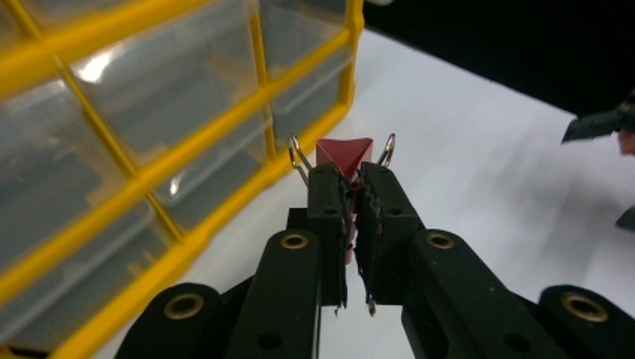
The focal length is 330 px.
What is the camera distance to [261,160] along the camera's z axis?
0.33m

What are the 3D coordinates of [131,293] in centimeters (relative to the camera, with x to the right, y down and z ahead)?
(-15.1, 9.2, 26.0)

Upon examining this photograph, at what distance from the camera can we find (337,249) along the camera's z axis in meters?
0.08

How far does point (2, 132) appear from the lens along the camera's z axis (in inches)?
5.21

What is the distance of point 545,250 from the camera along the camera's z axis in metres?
0.32

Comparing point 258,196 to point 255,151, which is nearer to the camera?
point 255,151

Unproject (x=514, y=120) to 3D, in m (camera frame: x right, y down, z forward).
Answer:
(0.261, -0.079, 0.429)

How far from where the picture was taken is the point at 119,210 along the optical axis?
20.5cm

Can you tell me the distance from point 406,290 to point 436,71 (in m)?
0.47

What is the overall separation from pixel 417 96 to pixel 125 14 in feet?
1.23

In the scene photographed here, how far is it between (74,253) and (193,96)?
4.75 inches

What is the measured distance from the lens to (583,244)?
33.0 cm

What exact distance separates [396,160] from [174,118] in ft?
0.83

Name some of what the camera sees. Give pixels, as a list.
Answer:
- small red binder clip (345, 153)

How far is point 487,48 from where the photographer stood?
1.12 metres

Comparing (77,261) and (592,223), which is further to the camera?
(592,223)

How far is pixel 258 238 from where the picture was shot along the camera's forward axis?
1.045 ft

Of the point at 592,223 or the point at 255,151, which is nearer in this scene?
the point at 255,151
